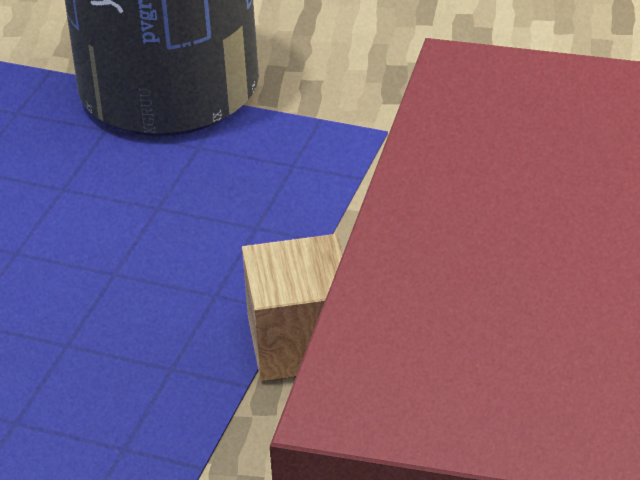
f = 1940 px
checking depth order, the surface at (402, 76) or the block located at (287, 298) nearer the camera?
the block located at (287, 298)
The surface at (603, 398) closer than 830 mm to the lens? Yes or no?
yes
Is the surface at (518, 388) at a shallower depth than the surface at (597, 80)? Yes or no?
yes
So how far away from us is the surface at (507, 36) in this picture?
834 mm
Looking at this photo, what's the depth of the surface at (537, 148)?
612 mm
